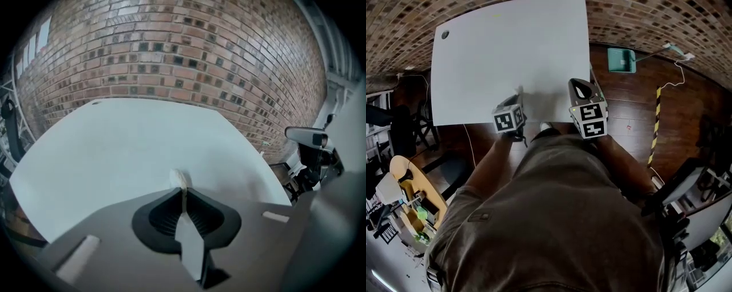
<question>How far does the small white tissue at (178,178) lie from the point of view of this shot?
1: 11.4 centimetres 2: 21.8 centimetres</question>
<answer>1: 11.4 centimetres</answer>
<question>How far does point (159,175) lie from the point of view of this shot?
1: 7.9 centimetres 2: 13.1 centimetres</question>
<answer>2: 13.1 centimetres</answer>
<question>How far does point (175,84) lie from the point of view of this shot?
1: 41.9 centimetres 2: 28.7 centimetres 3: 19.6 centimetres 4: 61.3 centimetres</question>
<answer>1: 41.9 centimetres</answer>
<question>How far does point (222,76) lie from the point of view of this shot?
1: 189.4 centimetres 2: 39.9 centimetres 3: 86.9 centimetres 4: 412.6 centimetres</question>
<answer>2: 39.9 centimetres</answer>
